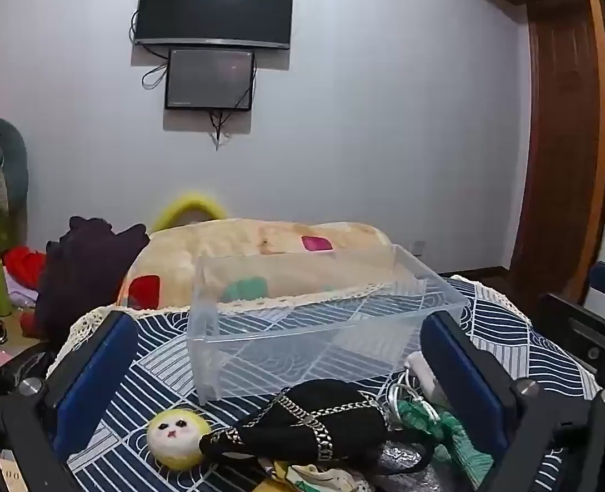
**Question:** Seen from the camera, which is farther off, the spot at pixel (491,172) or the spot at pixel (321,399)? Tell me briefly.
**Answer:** It's the spot at pixel (491,172).

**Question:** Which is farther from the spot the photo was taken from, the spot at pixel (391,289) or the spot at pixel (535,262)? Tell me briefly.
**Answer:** The spot at pixel (535,262), it's more distant.

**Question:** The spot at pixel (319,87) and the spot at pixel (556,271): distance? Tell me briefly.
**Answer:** Somewhere around 188 cm.

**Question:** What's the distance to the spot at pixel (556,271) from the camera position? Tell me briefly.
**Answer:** Around 180 cm.

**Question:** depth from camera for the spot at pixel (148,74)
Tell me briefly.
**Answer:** 132 cm or so.

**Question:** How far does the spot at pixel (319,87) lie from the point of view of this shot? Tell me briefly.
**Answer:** Its depth is about 156 cm.

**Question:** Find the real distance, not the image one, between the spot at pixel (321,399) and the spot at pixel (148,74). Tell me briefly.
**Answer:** I get 160 cm.

